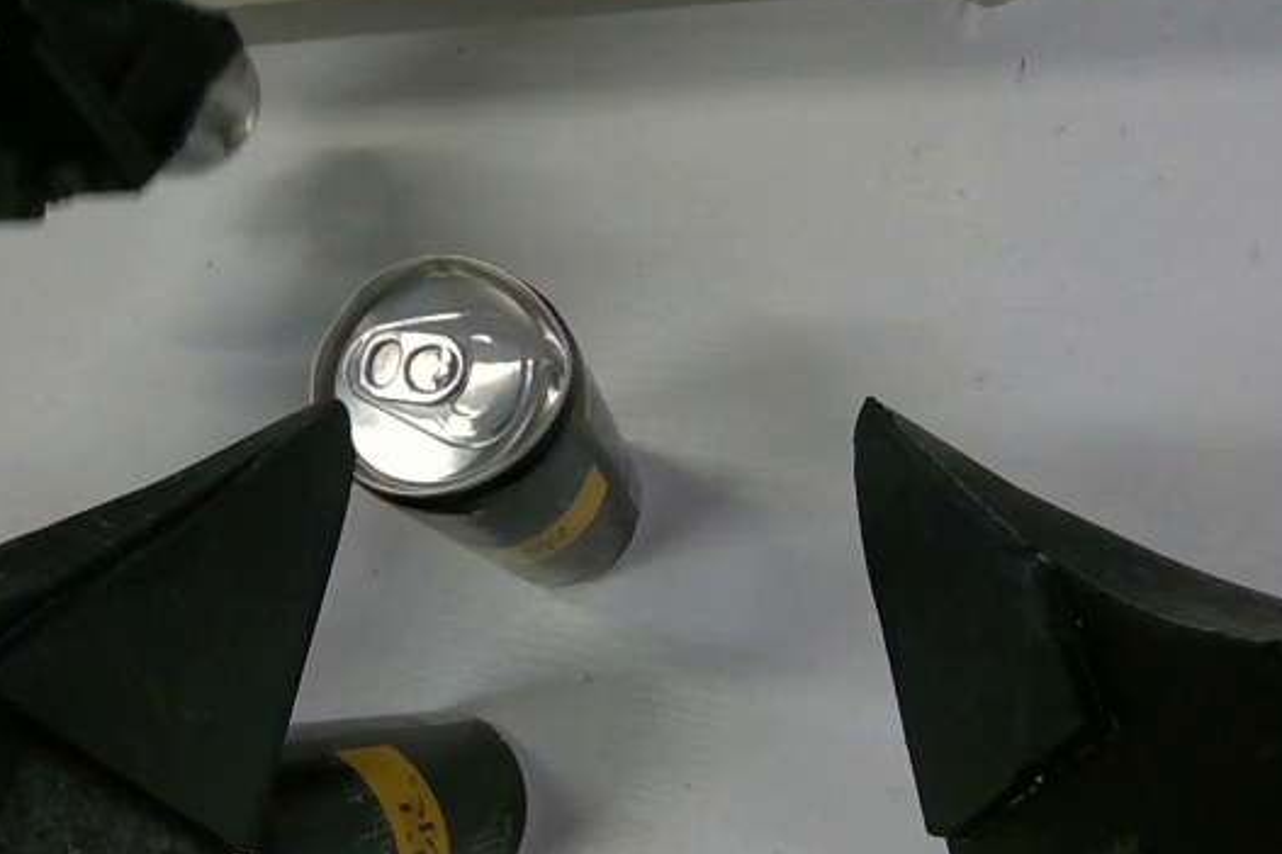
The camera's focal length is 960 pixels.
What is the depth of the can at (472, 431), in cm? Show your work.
Physical size ≈ 5.2 cm
Edges: (366, 487), (589, 372)
Apparent size = √((589 - 366)² + (487 - 372)²) = 251 px
Depth = focal length · physical size / apparent size = 960 · 5.2 / 251 = 19.9 cm
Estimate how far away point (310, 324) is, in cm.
39.4
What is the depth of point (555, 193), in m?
0.389
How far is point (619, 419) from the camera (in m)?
0.345
